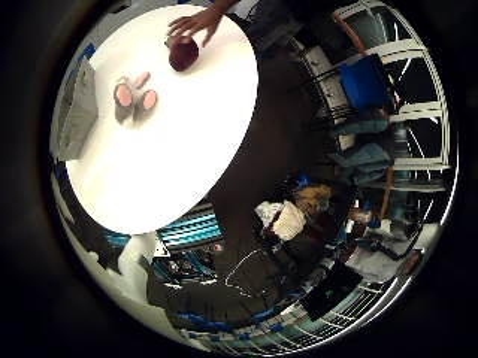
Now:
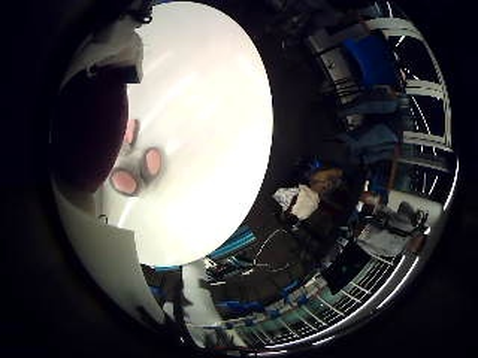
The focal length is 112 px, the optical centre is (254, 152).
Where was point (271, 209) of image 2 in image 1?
[251, 225]
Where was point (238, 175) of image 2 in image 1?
[213, 136]
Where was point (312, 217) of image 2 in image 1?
[296, 240]
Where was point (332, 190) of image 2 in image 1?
[319, 212]
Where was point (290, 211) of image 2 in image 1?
[271, 228]
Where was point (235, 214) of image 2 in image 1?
[199, 179]
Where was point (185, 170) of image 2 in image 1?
[168, 117]
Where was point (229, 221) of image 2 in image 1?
[191, 187]
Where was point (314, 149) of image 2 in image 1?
[304, 170]
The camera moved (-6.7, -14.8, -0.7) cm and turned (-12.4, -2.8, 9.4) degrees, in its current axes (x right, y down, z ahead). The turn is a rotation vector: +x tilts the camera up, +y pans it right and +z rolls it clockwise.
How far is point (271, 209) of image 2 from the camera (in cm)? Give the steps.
Match in image 1: (251, 225)
Lens distortion: too large to triangulate
Depth ≈ 130.6 cm
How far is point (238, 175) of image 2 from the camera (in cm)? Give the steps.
Match in image 1: (213, 136)
Lens distortion: small
With the camera's turn undone = (213, 136) rotated by (12.4, 2.8, -9.4) degrees = (213, 118)
Shift in y = 118 − 175 = -57 px
Pixels from centre = 118 − 152 = -34 px
Depth = (focal length × move down − pixels from centre × move ahead) / shift = (112 × (-14.8) − (-34) × (-0.7)) / (-57) = (-1657.6 − 23.8) / (-57) = -1681.4 / (-57) = 29.5 cm
